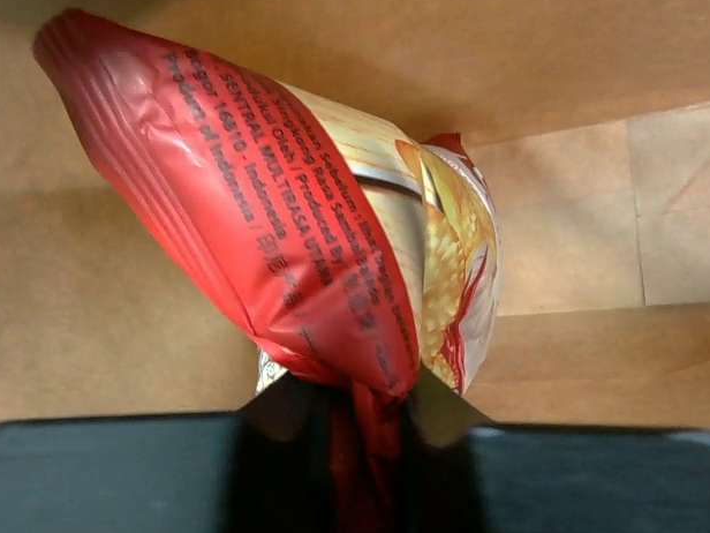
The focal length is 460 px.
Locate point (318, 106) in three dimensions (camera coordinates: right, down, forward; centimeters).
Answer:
(-0.7, -3.3, 9.4)

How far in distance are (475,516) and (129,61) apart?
78 mm

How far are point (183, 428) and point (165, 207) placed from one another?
2.03 inches

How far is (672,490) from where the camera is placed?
0.03 metres

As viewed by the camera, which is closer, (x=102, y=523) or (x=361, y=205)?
(x=102, y=523)

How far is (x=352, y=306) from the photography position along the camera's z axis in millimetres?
80

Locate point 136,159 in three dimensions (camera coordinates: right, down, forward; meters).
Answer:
(-0.036, -0.017, 0.075)

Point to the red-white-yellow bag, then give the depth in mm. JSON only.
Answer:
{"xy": [301, 247], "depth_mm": 77}

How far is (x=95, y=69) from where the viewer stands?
7.3cm

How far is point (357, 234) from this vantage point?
0.08 meters

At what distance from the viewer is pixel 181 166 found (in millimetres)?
74

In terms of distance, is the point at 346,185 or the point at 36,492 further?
the point at 346,185

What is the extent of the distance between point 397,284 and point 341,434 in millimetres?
29

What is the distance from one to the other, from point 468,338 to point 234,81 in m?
0.10

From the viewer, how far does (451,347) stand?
12.8 centimetres

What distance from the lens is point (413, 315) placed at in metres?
0.10

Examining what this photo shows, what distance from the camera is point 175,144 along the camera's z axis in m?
0.07

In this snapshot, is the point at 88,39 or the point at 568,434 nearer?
the point at 568,434
